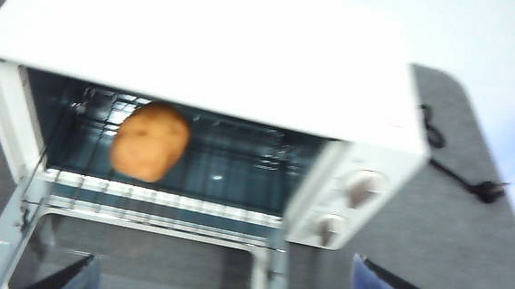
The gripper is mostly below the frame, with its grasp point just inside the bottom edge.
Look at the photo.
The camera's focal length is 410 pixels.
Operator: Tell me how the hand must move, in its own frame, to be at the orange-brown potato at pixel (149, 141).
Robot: The hand-frame displacement from the fingertips to the orange-brown potato at pixel (149, 141) is 7.5 centimeters left, 2.2 centimeters down and 25.0 centimeters forward.
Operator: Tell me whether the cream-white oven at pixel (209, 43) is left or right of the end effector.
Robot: To line up with the cream-white oven at pixel (209, 43), the gripper must shift left.
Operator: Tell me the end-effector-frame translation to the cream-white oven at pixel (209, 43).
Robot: In the end effector's own frame, reaching the cream-white oven at pixel (209, 43) takes a move of 2.1 centimeters left, 6.0 centimeters up and 26.8 centimeters forward.
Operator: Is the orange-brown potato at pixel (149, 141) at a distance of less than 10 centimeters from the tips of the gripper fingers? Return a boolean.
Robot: False
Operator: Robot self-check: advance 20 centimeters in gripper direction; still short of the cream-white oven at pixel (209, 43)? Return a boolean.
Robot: True
